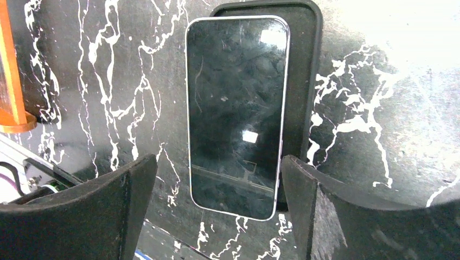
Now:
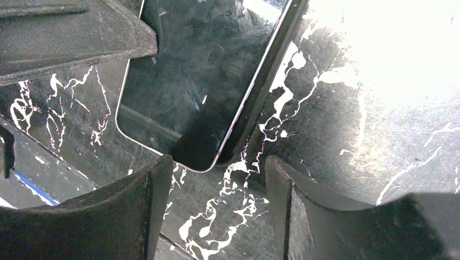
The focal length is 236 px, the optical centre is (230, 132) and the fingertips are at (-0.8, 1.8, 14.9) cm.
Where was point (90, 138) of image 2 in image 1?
[167, 202]
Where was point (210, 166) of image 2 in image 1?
[272, 214]
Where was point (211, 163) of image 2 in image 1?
[272, 211]
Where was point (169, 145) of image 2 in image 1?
[236, 206]
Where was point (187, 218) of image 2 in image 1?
[256, 257]
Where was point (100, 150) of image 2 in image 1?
[176, 210]
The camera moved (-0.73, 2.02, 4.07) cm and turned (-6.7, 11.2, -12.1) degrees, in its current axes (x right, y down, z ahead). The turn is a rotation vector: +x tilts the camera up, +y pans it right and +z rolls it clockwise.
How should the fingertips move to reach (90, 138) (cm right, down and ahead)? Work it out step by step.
Same point in image 1: (167, 202)
Lens distortion: small
Without the rotation = (167, 202) rotated by (6.7, -11.2, 12.1) degrees = (105, 157)
Shift in y = 157 - 138 = 19 px
Pixels from centre = 157 - 132 = 25 px
Depth = (focal length * move down - pixels from centre * move ahead) / shift = (236 * 2.02 - 25 * 4.07) / 19 = (476.72 - 101.75) / 19 = 374.97 / 19 = 19.7 cm
Right of the camera = (x - centre x) * depth / focal length = (90 - 230) * 19.7 / 236 = -11.7 cm
Down from the camera = (y - centre y) * depth / focal length = (138 - 132) * 19.7 / 236 = 0.5 cm
From the fingertips = (right, down, depth) - fingertips = (-11.7, 0.5, 19.7) - (-0.8, 1.8, 14.9) = (-10.9, -1.3, 4.8) cm
Would the fingertips close on that exact spot? no
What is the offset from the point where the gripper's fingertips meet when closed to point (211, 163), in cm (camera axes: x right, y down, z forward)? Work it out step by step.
Same point in image 1: (272, 211)
Lens distortion: small
Without the rotation = (272, 211) rotated by (6.7, -11.2, 12.1) degrees = (211, 183)
Shift in y = 183 - 163 = 20 px
Pixels from centre = 183 - 132 = 51 px
Depth = (focal length * move down - pixels from centre * move ahead) / shift = (236 * 2.02 - 51 * 4.07) / 20 = (476.72 - 207.57) / 20 = 269.15 / 20 = 13.5 cm
Right of the camera = (x - centre x) * depth / focal length = (211 - 230) * 13.5 / 236 = -1.1 cm
Down from the camera = (y - centre y) * depth / focal length = (163 - 132) * 13.5 / 236 = 1.8 cm
From the fingertips = (right, down, depth) - fingertips = (-1.1, 1.8, 13.5) - (-0.8, 1.8, 14.9) = (-0.3, 0.0, -1.4) cm
Would the fingertips close on that exact spot? maybe
